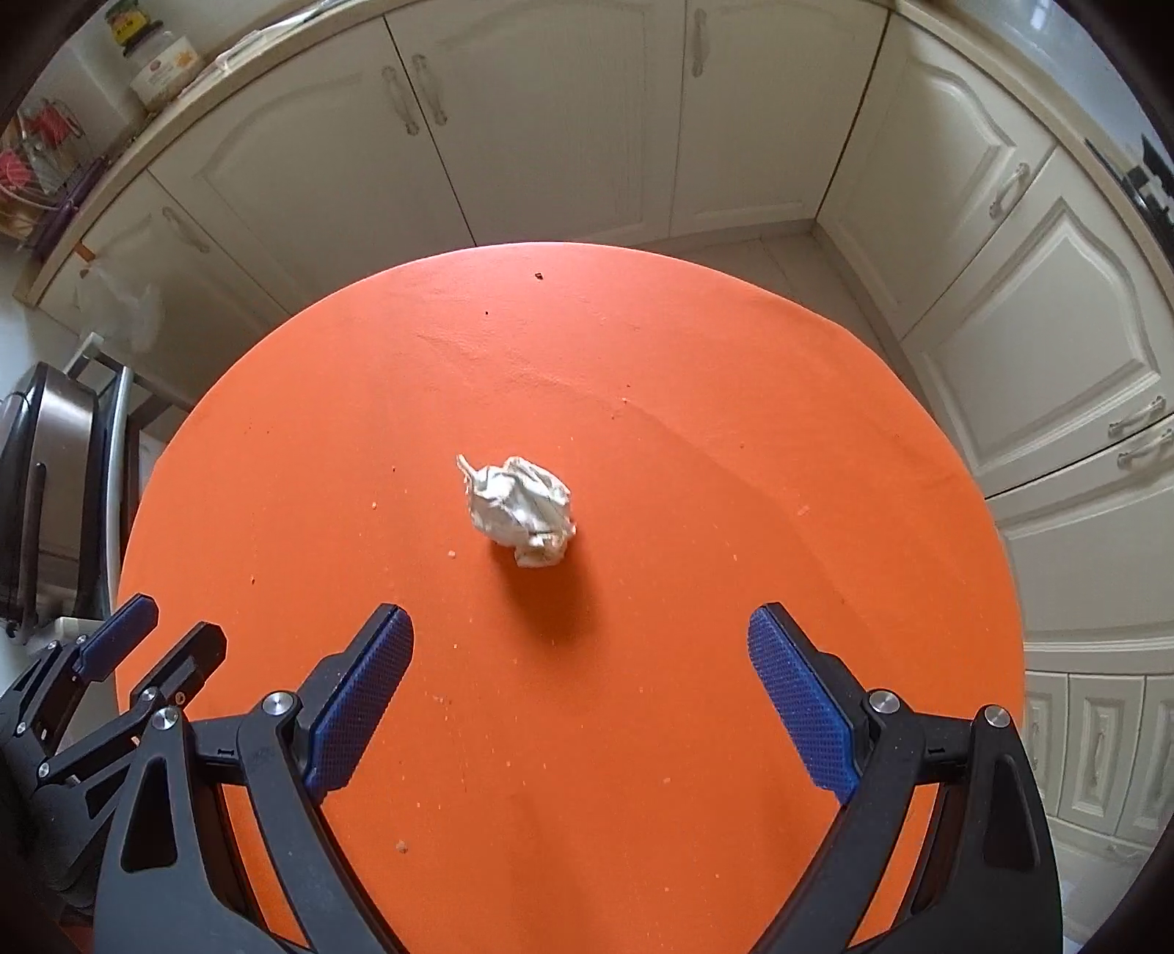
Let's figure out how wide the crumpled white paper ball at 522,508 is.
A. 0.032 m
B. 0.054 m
A
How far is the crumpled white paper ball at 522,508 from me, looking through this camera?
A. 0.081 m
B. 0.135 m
B
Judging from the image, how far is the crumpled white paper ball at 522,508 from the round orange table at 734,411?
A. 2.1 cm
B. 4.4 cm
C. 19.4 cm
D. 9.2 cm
D
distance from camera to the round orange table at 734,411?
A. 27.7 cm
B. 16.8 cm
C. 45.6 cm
B
